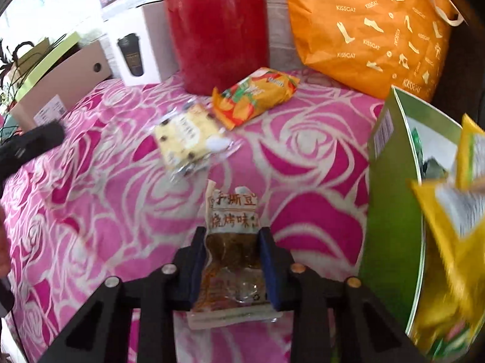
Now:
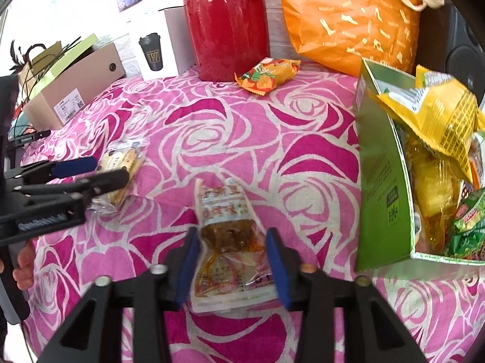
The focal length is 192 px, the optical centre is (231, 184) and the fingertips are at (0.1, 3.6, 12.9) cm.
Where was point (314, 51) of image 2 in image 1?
[325, 63]
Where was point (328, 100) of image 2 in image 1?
[338, 133]
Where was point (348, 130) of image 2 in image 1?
[359, 183]
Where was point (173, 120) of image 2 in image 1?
[141, 156]
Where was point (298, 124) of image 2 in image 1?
[295, 173]
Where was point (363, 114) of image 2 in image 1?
[379, 157]
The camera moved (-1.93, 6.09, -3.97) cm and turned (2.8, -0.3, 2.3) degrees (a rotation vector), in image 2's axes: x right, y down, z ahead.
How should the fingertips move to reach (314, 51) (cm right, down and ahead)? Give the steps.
In image 1: (325, 63)
Lens distortion: too large to triangulate
Depth by eye ≈ 20.7 cm
Right of the camera ≈ 11.9 cm
Down from the camera ≈ -19.1 cm
From the fingertips = (right, down, depth) − fingertips = (11.9, -19.1, 20.7) − (0.1, 3.6, 12.9) = (11.8, -22.7, 7.8) cm
Between the fingers? no
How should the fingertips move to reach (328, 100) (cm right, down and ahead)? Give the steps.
In image 1: (338, 133)
Lens distortion: too large to triangulate
Depth by eye ≈ 20.5 cm
Right of the camera ≈ 12.3 cm
Down from the camera ≈ -10.8 cm
From the fingertips = (right, down, depth) − fingertips = (12.3, -10.8, 20.5) − (0.1, 3.6, 12.9) = (12.2, -14.4, 7.6) cm
Between the fingers? no
